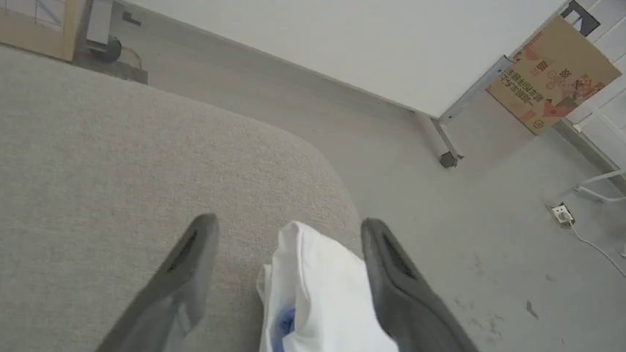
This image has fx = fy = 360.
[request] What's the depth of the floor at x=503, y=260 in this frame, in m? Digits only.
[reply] 1.314
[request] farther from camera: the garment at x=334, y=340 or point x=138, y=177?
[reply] point x=138, y=177
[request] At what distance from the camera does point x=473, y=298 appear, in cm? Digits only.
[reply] 109.8
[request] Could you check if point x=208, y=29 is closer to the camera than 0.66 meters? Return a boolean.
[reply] false
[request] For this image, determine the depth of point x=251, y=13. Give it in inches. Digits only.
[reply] 35.2
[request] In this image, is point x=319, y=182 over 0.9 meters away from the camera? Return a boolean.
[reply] false
